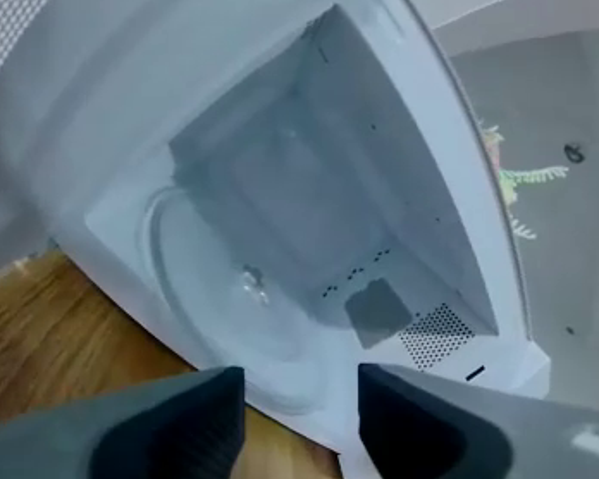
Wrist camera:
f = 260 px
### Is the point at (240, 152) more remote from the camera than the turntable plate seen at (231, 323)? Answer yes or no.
yes

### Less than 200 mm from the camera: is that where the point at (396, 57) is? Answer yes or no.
yes

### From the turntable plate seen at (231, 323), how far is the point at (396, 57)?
About 207 mm apart.

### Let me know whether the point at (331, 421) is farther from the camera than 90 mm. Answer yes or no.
yes

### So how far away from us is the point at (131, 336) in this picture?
It's about 154 mm away.

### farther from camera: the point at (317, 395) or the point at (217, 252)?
The point at (217, 252) is more distant.

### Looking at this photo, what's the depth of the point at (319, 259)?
The depth is 414 mm.

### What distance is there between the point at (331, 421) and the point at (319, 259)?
~246 mm

